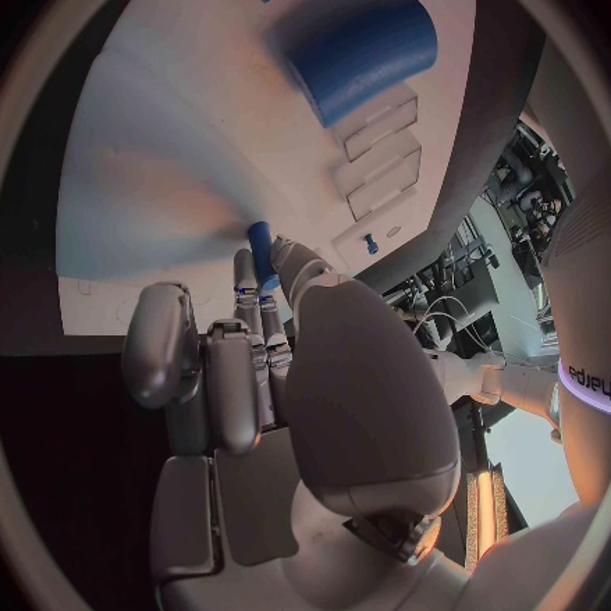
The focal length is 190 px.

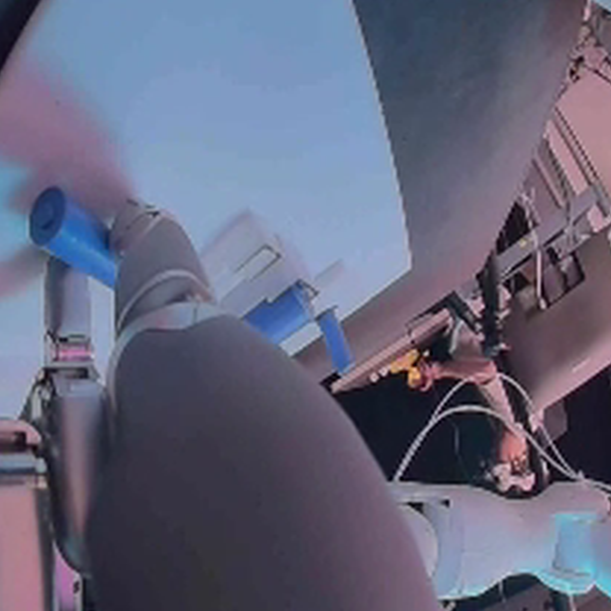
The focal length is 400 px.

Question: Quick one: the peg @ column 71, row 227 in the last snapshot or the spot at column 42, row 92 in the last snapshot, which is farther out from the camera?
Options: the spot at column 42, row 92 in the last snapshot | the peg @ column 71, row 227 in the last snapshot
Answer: the peg @ column 71, row 227 in the last snapshot

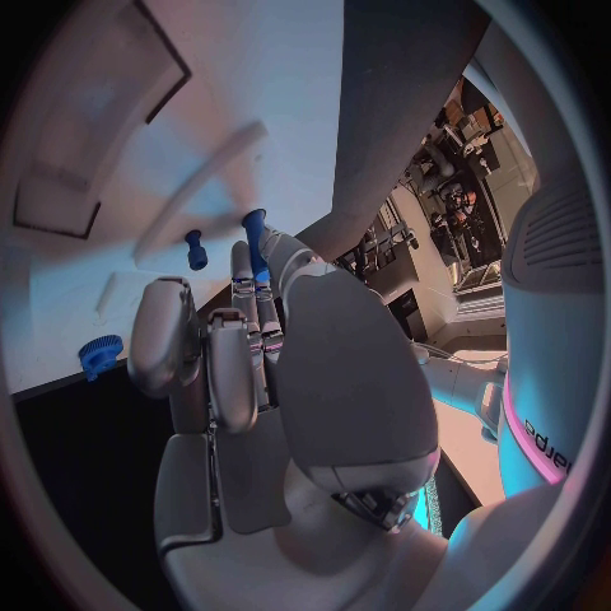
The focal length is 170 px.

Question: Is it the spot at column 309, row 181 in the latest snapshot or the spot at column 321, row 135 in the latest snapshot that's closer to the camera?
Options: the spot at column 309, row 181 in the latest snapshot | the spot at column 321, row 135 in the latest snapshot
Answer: the spot at column 321, row 135 in the latest snapshot

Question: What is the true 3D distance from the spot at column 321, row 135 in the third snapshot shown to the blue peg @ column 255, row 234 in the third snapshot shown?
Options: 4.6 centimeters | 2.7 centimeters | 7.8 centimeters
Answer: 7.8 centimeters

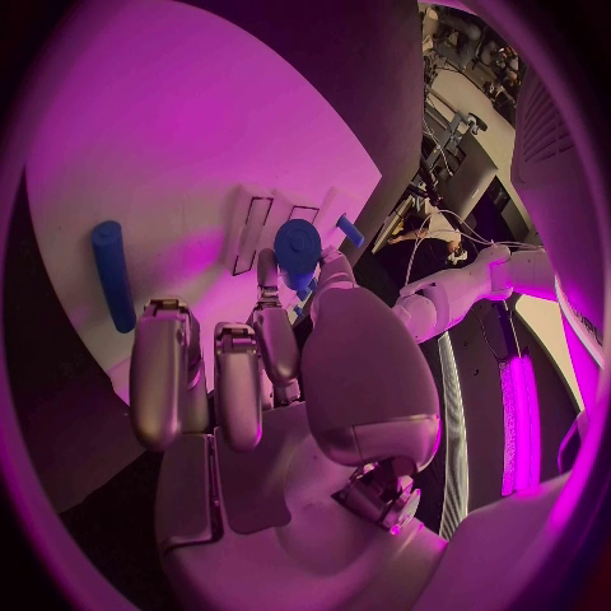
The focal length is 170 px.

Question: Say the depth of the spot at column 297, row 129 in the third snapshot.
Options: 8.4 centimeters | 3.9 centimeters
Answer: 8.4 centimeters

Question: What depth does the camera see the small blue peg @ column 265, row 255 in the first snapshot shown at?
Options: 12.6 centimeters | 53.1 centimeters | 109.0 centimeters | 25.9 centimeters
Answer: 12.6 centimeters

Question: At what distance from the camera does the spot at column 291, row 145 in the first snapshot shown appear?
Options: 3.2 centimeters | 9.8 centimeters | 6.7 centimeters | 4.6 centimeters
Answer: 9.8 centimeters

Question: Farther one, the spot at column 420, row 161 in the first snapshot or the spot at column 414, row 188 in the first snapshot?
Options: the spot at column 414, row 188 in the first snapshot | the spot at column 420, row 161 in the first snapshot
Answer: the spot at column 414, row 188 in the first snapshot

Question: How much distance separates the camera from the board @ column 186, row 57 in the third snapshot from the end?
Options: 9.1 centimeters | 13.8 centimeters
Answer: 9.1 centimeters

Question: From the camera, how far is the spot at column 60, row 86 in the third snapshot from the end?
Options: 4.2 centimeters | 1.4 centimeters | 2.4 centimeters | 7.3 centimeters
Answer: 7.3 centimeters

